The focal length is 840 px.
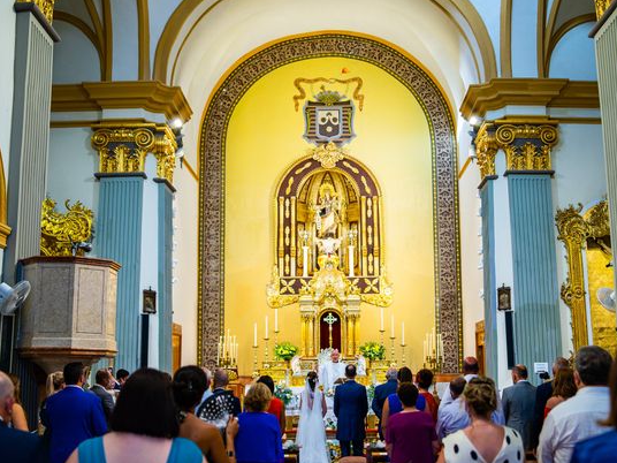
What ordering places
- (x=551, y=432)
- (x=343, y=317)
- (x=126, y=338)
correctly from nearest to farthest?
(x=551, y=432) → (x=126, y=338) → (x=343, y=317)

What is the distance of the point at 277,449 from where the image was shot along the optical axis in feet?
19.9

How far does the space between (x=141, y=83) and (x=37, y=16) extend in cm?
543

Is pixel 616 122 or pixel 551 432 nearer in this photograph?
pixel 551 432

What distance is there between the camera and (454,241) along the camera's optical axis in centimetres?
1821

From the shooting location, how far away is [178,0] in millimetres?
14869

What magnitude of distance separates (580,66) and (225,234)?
8494 millimetres

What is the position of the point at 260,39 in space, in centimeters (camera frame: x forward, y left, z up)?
(1876, 107, 430)

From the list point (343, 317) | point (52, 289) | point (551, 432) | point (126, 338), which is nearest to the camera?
point (551, 432)

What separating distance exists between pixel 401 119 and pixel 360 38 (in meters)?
2.09

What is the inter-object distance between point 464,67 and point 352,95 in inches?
151

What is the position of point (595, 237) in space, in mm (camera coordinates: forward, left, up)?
(13395, -4630, -103)

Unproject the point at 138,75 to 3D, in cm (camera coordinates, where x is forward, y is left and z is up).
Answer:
(1431, 289, 266)

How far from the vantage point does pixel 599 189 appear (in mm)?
13689

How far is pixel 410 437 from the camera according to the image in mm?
6304

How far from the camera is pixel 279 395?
1404 centimetres

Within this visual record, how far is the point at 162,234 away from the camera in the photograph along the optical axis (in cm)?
1442

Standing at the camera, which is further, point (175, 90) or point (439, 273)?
point (439, 273)

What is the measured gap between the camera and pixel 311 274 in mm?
18603

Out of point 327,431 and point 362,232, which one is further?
point 362,232

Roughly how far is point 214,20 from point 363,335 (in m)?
7.34

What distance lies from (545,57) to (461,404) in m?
9.14

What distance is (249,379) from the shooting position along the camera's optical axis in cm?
1810
